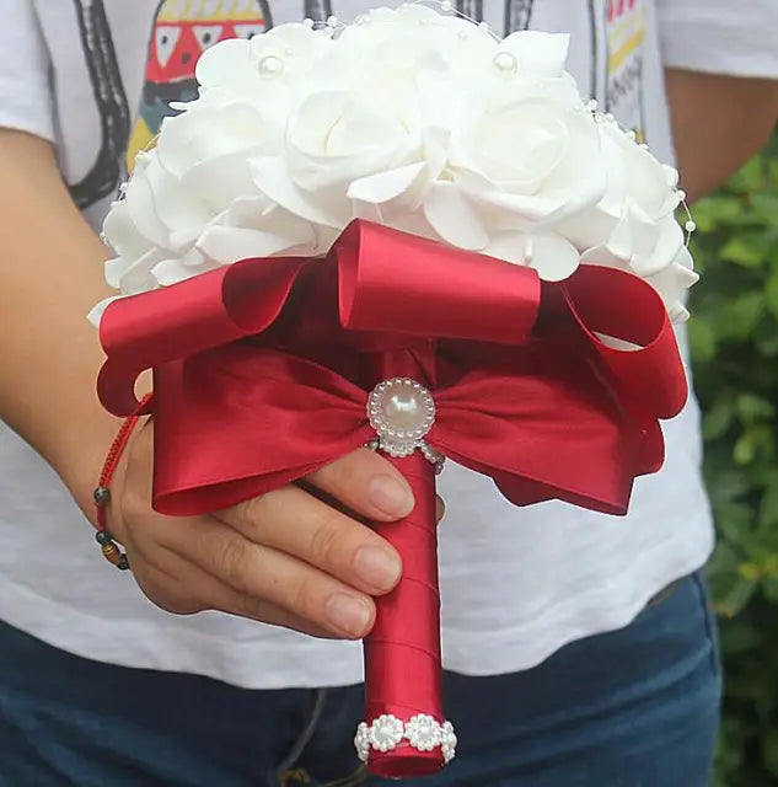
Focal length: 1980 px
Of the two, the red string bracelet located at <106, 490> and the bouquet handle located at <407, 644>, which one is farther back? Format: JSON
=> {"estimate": "red string bracelet"}
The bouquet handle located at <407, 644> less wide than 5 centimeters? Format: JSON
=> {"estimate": true}
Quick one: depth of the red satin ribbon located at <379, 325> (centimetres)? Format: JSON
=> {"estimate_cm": 59.0}
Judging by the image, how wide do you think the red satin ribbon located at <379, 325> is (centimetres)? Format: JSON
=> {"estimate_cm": 18.3}
